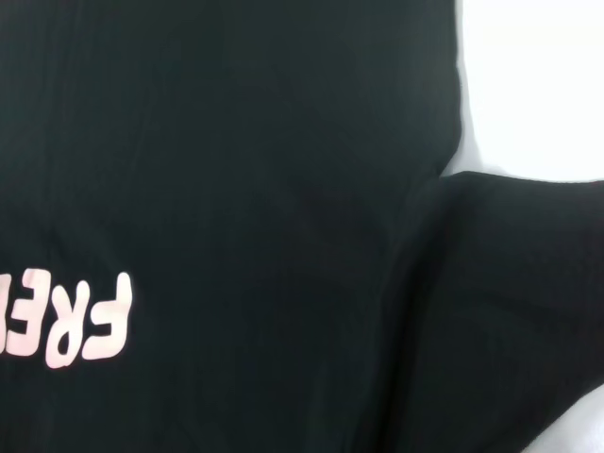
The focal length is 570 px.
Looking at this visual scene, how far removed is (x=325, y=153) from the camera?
0.887 feet

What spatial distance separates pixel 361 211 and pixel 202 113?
12.4 cm

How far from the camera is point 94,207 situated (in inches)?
14.01

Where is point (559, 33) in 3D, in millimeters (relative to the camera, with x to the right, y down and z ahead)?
(97, -75, 224)

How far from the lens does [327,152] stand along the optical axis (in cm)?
27.0

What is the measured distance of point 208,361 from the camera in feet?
0.905

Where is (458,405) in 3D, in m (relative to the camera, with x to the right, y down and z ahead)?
(0.055, 0.065, 0.209)

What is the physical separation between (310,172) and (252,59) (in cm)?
8.2

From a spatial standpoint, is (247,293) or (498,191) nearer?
(498,191)

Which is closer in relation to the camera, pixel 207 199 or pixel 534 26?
pixel 534 26

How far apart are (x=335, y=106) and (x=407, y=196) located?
0.207 ft

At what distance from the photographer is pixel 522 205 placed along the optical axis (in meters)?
0.215

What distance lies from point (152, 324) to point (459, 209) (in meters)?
0.171

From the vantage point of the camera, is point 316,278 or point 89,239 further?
point 89,239

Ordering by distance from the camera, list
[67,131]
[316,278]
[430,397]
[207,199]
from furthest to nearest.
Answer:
[67,131] > [207,199] > [316,278] > [430,397]

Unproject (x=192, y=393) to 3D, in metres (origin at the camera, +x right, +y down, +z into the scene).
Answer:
(-0.055, 0.079, 0.276)

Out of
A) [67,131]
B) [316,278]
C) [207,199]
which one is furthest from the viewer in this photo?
[67,131]

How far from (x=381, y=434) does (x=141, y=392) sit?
13.4 cm

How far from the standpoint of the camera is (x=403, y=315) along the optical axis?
228mm

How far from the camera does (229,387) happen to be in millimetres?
265

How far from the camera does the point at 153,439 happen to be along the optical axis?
0.924 feet

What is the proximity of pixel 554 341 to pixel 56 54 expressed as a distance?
0.386 metres

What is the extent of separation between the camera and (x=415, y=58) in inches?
10.10
